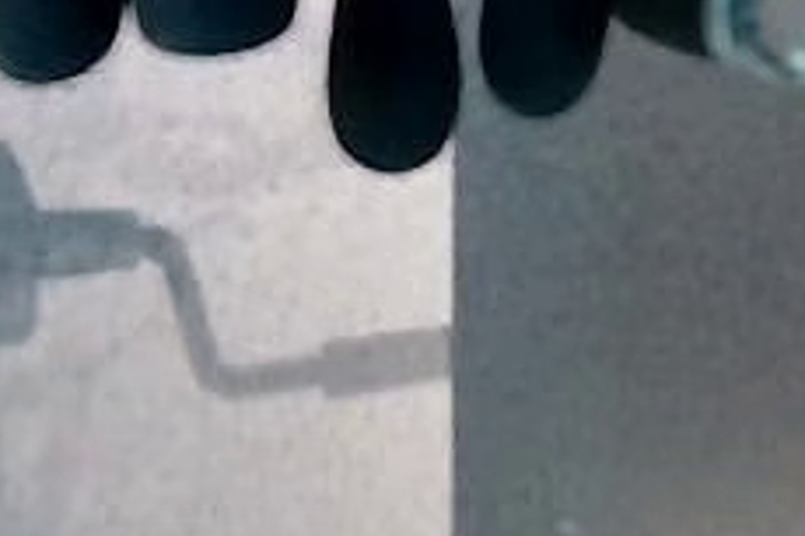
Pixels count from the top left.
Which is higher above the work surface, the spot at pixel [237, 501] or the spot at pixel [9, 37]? The spot at pixel [9, 37].
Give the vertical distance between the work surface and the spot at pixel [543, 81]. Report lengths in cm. About 29.4 centimetres.
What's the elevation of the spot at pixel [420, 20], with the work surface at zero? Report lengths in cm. About 28.9 centimetres.
